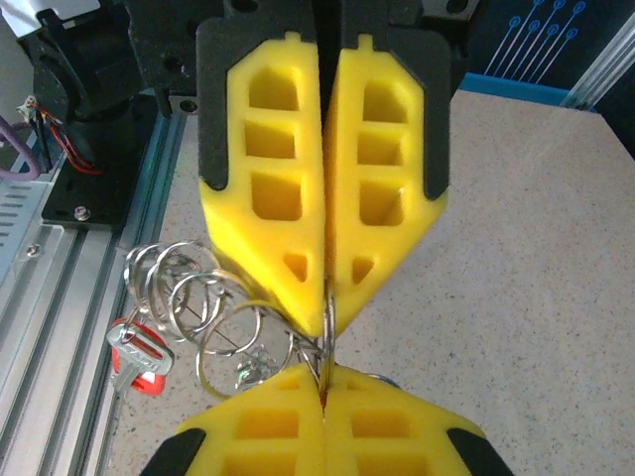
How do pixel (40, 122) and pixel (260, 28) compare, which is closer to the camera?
pixel (260, 28)
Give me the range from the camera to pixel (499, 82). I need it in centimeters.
71.9 centimeters
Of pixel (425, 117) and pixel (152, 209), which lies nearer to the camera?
pixel (425, 117)
